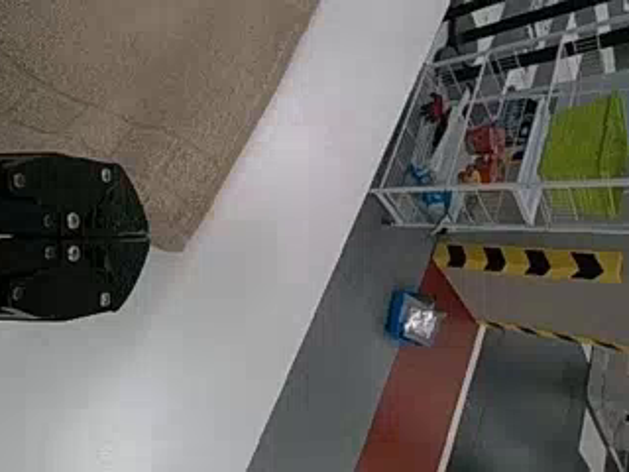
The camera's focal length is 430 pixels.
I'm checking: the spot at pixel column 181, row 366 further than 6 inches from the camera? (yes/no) yes
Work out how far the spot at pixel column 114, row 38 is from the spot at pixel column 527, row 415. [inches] 169.8
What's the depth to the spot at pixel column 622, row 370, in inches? 221.5
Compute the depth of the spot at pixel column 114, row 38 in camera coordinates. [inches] 10.2
